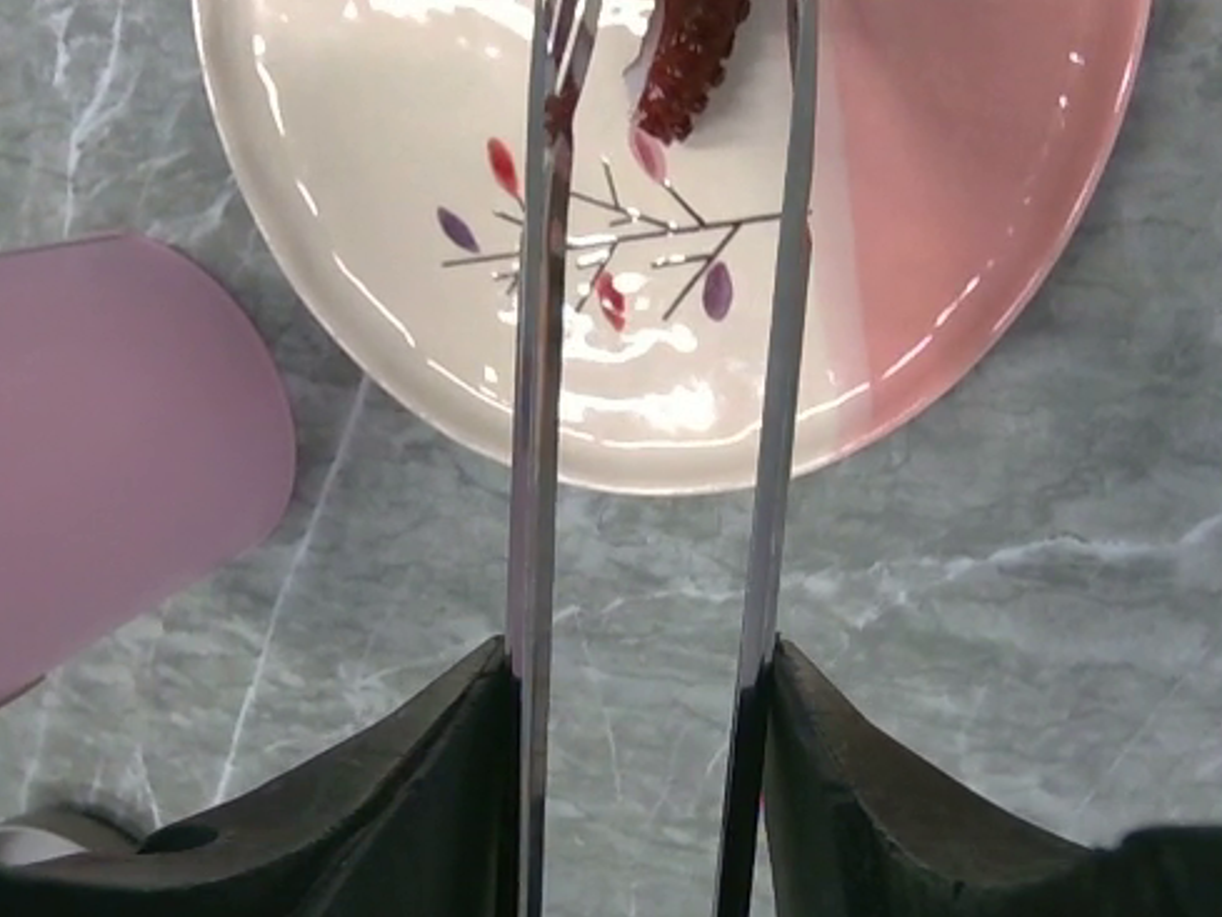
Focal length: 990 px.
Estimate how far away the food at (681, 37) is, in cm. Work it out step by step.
Actual size ≈ 1.8 cm
Endpoints: (648, 30), (731, 48)
Size in pixels = √((731 − 648)² + (48 − 30)²) = 85 px
Distance from the camera = focal length × actual size ÷ size in pixels = 990 × 1.8 ÷ 85 = 21.0 cm
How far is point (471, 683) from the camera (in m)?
0.122
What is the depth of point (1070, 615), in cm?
23.7
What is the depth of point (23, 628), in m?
0.220
